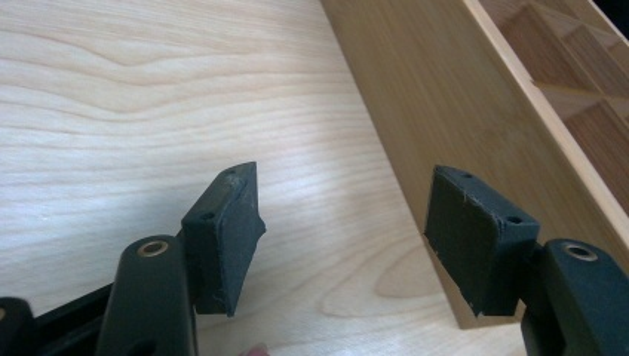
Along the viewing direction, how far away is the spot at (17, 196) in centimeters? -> 10.0 cm
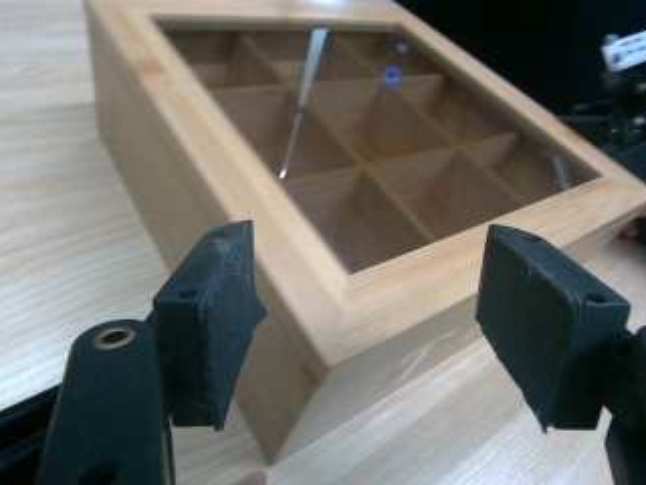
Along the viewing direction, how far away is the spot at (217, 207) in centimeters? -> 14.8 cm
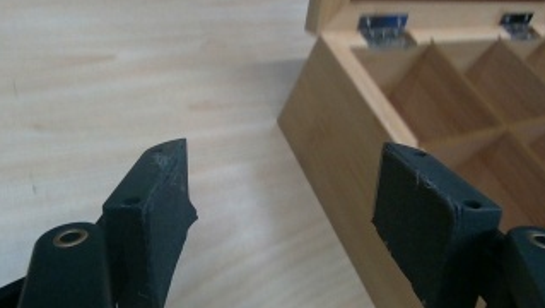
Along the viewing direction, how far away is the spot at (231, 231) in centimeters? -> 20.0 cm
